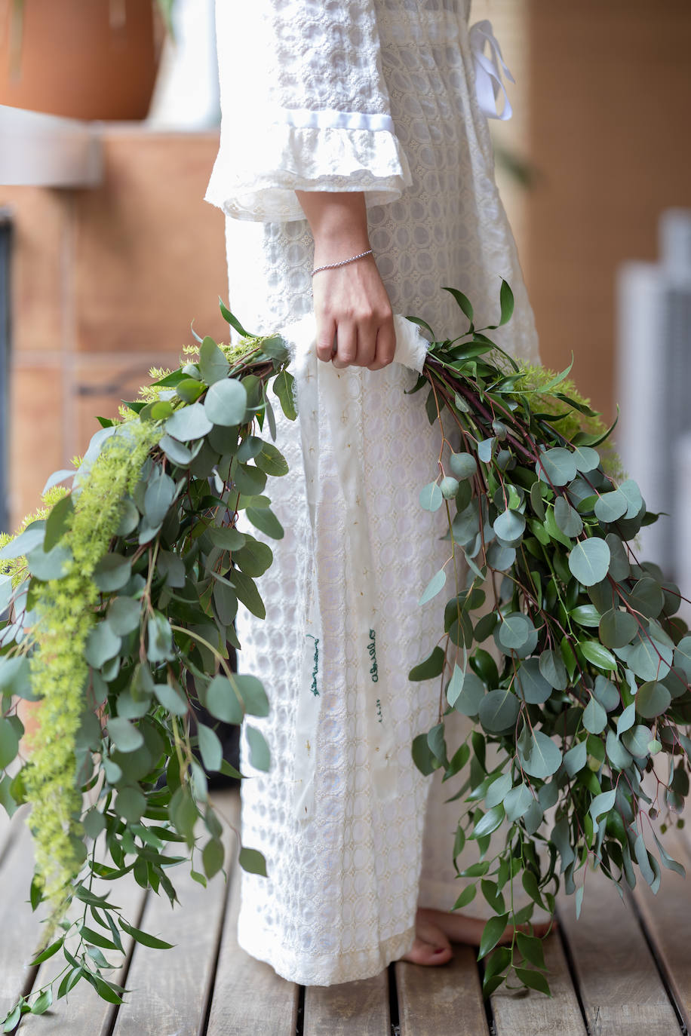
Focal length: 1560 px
The camera is separated from the ruffled cuff located at [304, 169] by 1.39 m.
The silver bracelet located at [342, 262] lies at a distance from the ruffled cuff located at [304, 169] of about 0.10 m.
The real-world distance between point [49, 30] and the white satin ribbon located at [360, 554] is approximately 1.08 m.
Of point [49, 30] and point [394, 803], the camera is closer to point [394, 803].
